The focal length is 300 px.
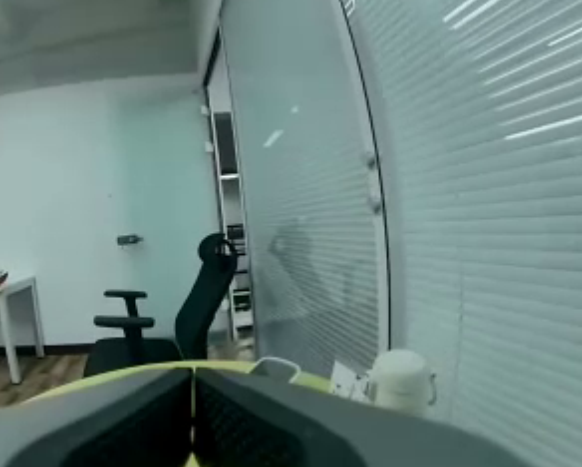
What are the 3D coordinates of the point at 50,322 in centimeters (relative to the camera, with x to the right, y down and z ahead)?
(-199.2, 81.4, 197.7)

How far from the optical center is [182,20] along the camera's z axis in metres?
2.259

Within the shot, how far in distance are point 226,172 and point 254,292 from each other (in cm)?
127.9

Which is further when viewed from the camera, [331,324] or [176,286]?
[176,286]

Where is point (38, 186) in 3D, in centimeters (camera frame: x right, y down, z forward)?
(-203.7, -38.7, 187.5)

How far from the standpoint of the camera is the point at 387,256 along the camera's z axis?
2.115 ft

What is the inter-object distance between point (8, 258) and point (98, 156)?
1.217 metres

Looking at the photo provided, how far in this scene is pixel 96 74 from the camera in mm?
2004

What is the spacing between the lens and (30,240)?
1.873 m

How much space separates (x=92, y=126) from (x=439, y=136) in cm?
250.3

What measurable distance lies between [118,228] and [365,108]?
2.161 metres

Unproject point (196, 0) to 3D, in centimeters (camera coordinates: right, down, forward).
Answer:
(-62.8, -184.2, 192.1)

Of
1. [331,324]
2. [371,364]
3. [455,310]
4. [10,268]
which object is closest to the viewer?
[455,310]

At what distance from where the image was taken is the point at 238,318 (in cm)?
272.5

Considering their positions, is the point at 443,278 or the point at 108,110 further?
the point at 108,110

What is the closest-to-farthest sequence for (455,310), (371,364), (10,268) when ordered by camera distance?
(455,310), (371,364), (10,268)

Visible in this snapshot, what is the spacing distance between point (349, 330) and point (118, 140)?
2.249m

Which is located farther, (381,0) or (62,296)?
(62,296)

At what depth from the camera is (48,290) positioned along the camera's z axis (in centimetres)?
195.5

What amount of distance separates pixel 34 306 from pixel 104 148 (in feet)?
4.939

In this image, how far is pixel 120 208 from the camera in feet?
7.006

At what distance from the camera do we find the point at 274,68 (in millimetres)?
1016

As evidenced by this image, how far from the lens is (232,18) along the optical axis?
4.355 ft
